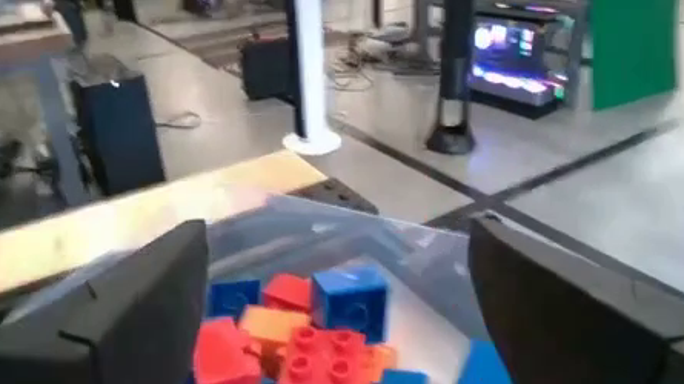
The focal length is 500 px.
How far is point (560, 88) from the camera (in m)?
2.550
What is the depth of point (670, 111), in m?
2.449
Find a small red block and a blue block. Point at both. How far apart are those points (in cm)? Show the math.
Small red block: pixel (288, 294), depth ~ 25.6 cm
Blue block: pixel (349, 288), depth ~ 22.2 cm
Difference across the image ~ 2.9 cm
Depth difference = 25.6 - 22.2 = 3.4 cm
Straight-line distance = sqrt(difference across the image**2 + depth difference**2) = sqrt(2.9**2 + 3.4**2) = 4.5 cm
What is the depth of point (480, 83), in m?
2.737
